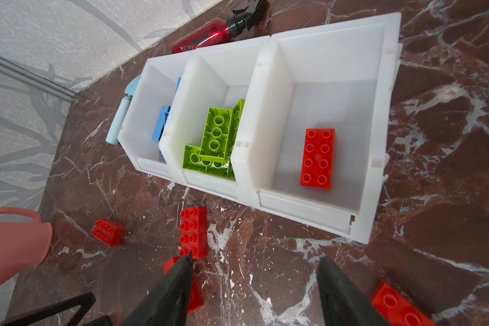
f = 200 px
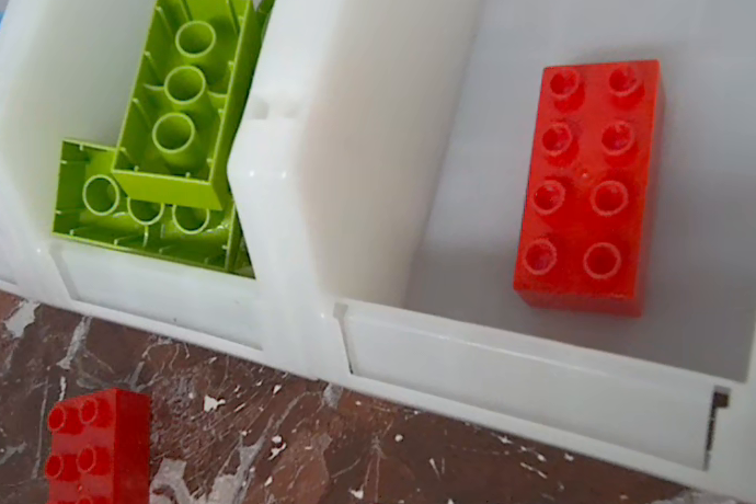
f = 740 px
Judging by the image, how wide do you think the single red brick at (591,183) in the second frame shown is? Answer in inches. 1.2 inches or so.
